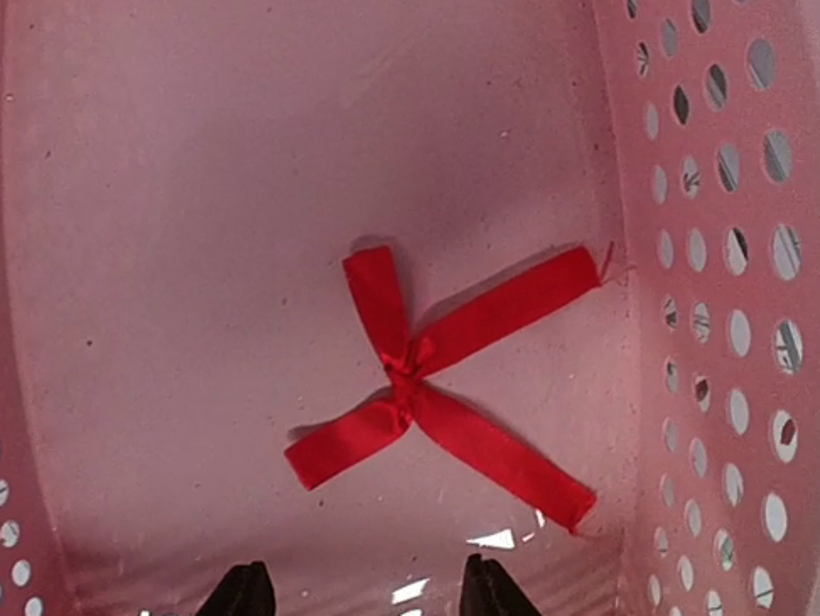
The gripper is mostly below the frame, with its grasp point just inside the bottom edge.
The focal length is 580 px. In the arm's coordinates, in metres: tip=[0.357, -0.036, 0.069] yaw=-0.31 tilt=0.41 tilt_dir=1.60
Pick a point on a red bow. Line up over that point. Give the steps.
Red bow: at (552, 284)
Where the gripper would land: (393, 471)
Error right in the picture: about 0.043 m
Error up in the picture: about 0.050 m
Picture right, in the arm's axes = (cos(yaw), sin(yaw)) = (cos(-0.31), sin(-0.31)) = (0.952, -0.305)
Picture up, in the arm's axes = (-sin(yaw), cos(yaw)) = (0.305, 0.952)
Move = error right * picture right + error up * picture up = 0.043 * (0.952, -0.305) + 0.050 * (0.305, 0.952) = (0.056, 0.034) m
Goal = tip + move = (0.357, -0.036) + (0.056, 0.034) = (0.413, -0.002) m
Distance to move = sqrt(0.056^2 + 0.034^2) = 0.066 m
Lined up before moving (within 0.02 m)? 0.066 >= 0.02, so no
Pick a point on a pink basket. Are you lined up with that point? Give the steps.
Pink basket: at (118, 120)
Where the gripper would land: (393, 471)
Error right in the picture: about -0.079 m
Error up in the picture: about 0.103 m
Picture right, in the arm's axes = (cos(yaw), sin(yaw)) = (cos(-0.31), sin(-0.31)) = (0.952, -0.305)
Picture up, in the arm's axes = (-sin(yaw), cos(yaw)) = (0.305, 0.952)
Move = error right * picture right + error up * picture up = -0.079 * (0.952, -0.305) + 0.103 * (0.305, 0.952) = (-0.044, 0.122) m
Goal = tip + move = (0.357, -0.036) + (-0.044, 0.122) = (0.313, 0.086) m
Distance to move = sqrt((-0.044)^2 + 0.122^2) = 0.130 m
Lined up (within 0.02 m)? 0.130 >= 0.02, so no
